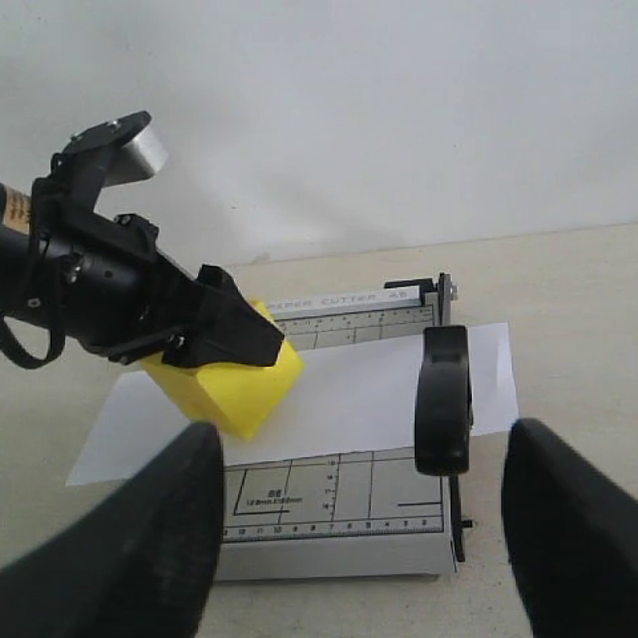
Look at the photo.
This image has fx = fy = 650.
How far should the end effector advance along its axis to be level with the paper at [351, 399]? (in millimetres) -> 280 millimetres
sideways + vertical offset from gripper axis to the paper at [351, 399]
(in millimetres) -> 6 millimetres to the left, 148 millimetres down
